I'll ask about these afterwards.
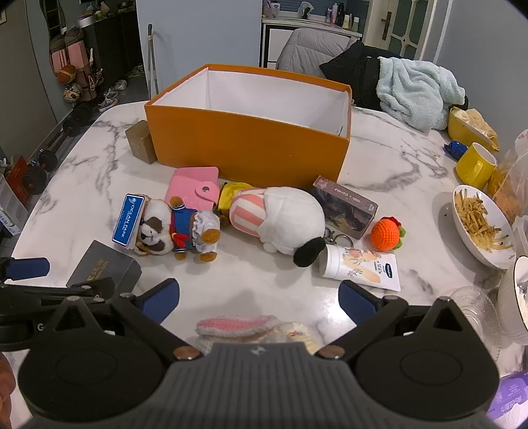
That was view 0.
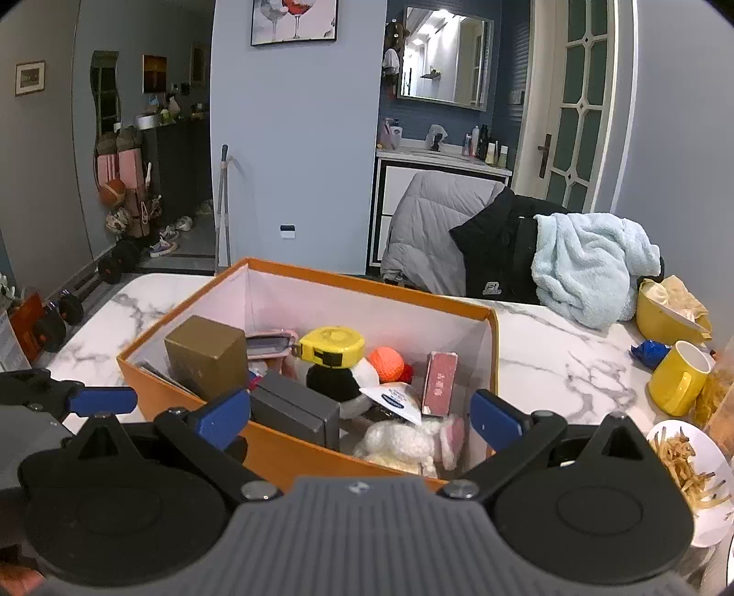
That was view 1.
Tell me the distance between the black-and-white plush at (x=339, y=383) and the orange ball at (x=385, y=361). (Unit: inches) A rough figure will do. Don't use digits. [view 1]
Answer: Three inches.
